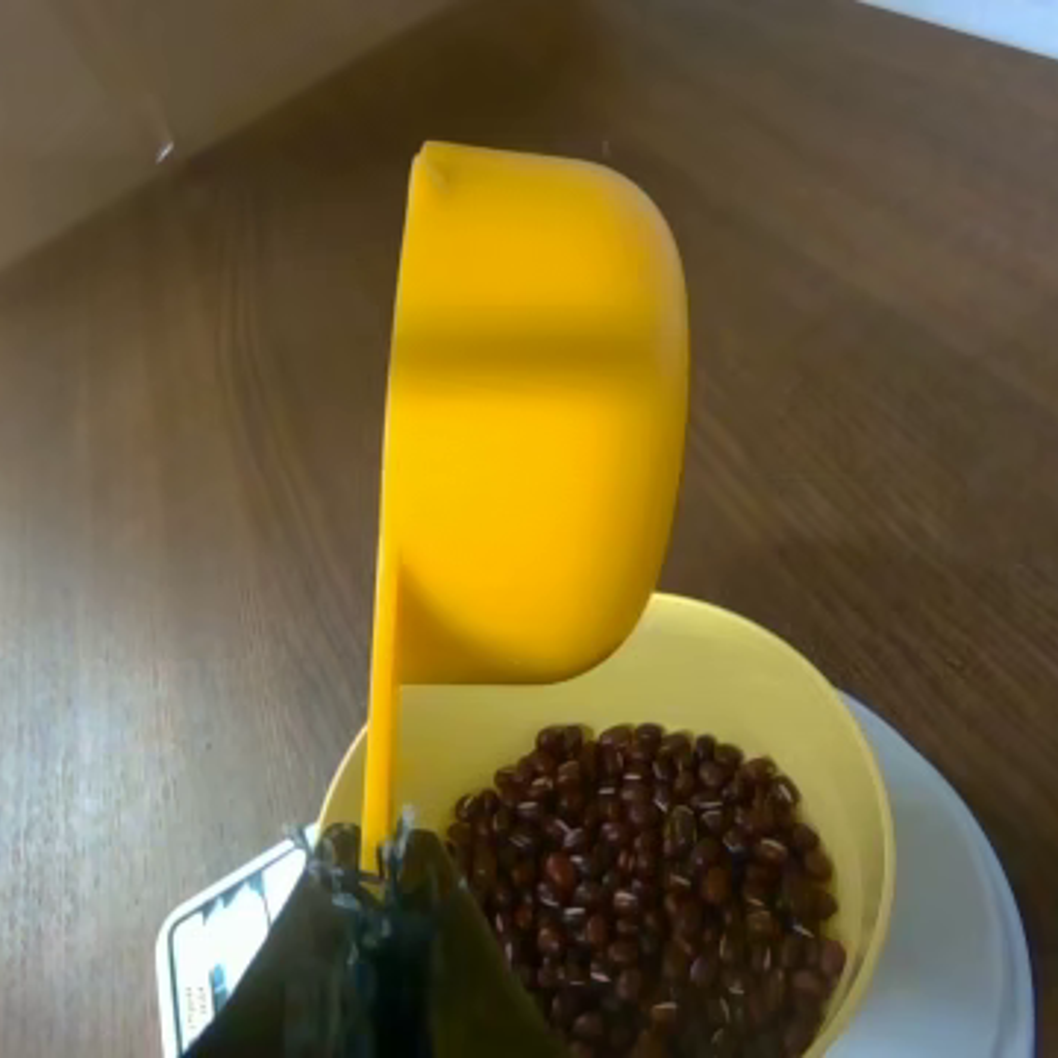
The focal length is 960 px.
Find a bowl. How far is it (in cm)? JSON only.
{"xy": [700, 674], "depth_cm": 22.5}
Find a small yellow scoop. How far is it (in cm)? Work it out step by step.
Pixel: (542, 333)
Opposite edges: (383, 505), (668, 524)
Size in pixels = sqrt((668 - 383)**2 + (524 - 505)**2) = 286 px
True size ~ 3.0 cm
Distance from the camera = focal length * true size / size in pixels = 960 * 3.0 / 286 = 10.1 cm
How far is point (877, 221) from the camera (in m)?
0.41
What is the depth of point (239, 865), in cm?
32.7
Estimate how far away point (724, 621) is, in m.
0.21
